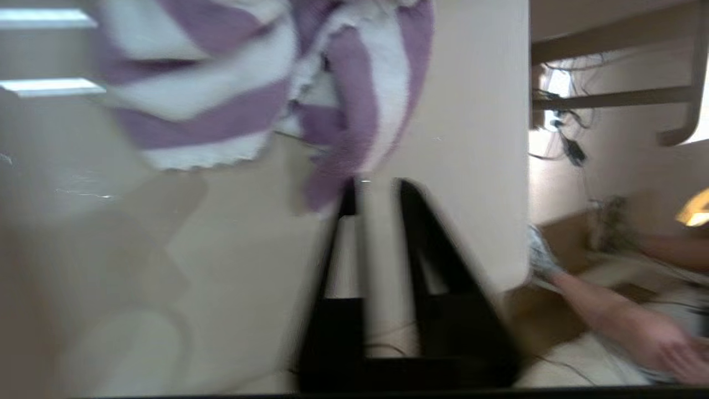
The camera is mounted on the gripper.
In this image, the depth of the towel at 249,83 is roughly 180 millimetres.
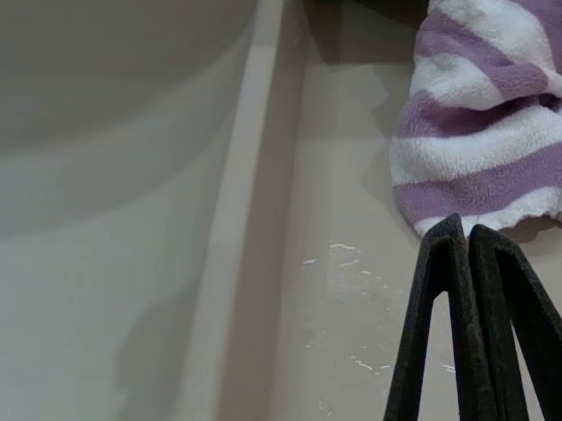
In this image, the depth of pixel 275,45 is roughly 350 millimetres.
